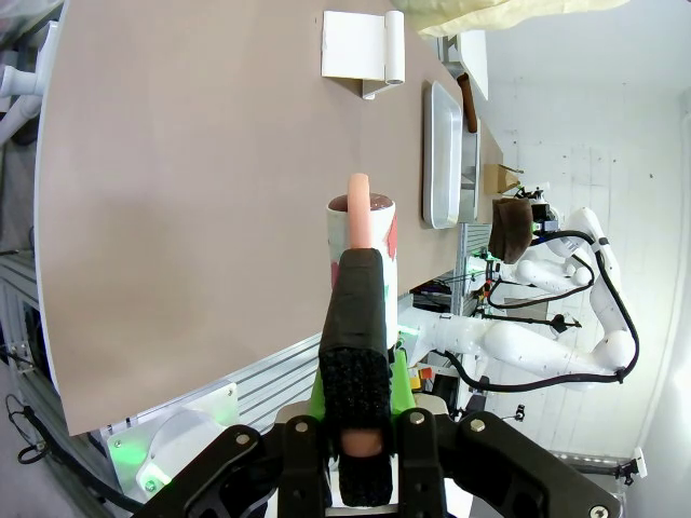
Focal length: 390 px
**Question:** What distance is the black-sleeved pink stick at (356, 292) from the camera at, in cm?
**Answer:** about 12.9 cm

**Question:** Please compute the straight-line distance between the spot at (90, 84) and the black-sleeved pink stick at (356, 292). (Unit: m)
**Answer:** about 0.256 m

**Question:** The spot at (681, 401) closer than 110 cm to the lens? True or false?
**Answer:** false

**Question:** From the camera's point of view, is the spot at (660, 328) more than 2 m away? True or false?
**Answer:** true

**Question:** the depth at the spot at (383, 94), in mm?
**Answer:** about 647 mm

